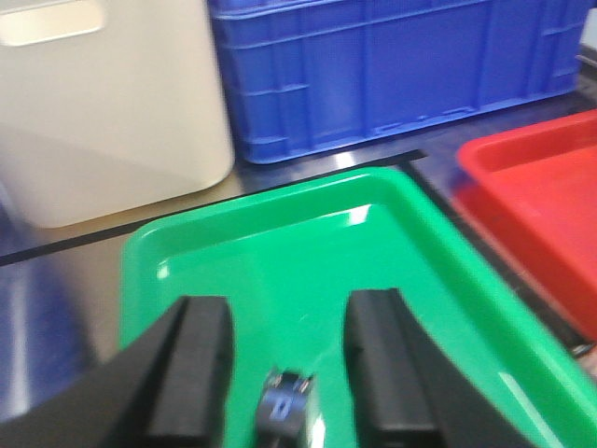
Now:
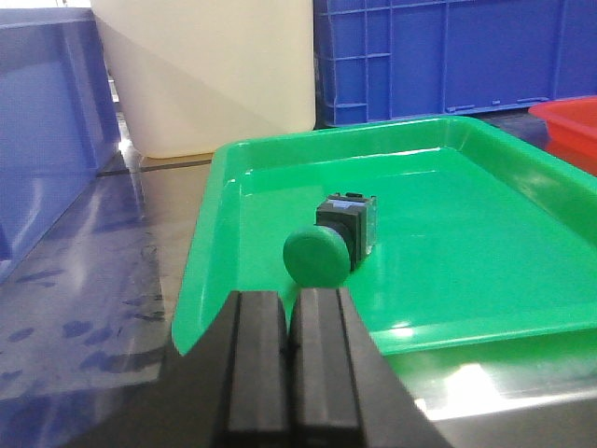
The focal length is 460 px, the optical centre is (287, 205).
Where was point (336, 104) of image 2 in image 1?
[252, 139]
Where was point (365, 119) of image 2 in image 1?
[285, 151]
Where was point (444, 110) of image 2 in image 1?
[369, 132]
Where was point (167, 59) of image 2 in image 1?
[42, 133]
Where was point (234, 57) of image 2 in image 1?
[126, 120]
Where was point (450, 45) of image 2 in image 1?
[372, 67]
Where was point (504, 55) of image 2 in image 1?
[429, 70]
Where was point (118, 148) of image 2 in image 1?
[7, 210]
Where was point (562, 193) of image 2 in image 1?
[489, 329]
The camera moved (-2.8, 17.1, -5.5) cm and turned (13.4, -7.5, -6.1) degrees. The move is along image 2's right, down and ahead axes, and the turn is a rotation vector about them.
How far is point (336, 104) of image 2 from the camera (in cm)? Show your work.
Same point in image 1: (252, 139)
Lens distortion: small
With the camera's turn undone = (252, 139) rotated by (-13.4, 7.5, 6.1) degrees = (314, 247)
Shift in y = 247 - 104 = 143 px
Pixels from centre = 247 - 205 = 42 px
Depth = (focal length * move down - pixels from centre * move ahead) / shift = (460 * 17.1 - 42 * (-5.5)) / 143 = (7866 - (-231)) / 143 = 8097 / 143 = 56.6 cm
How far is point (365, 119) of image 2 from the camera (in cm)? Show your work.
Same point in image 1: (285, 151)
Lens distortion: small
With the camera's turn undone = (285, 151) rotated by (-13.4, 7.5, 6.1) degrees = (346, 262)
Shift in y = 262 - 119 = 143 px
Pixels from centre = 262 - 205 = 57 px
Depth = (focal length * move down - pixels from centre * move ahead) / shift = (460 * 17.1 - 57 * (-5.5)) / 143 = (7866 - (-313.5)) / 143 = 8179.5 / 143 = 57.2 cm
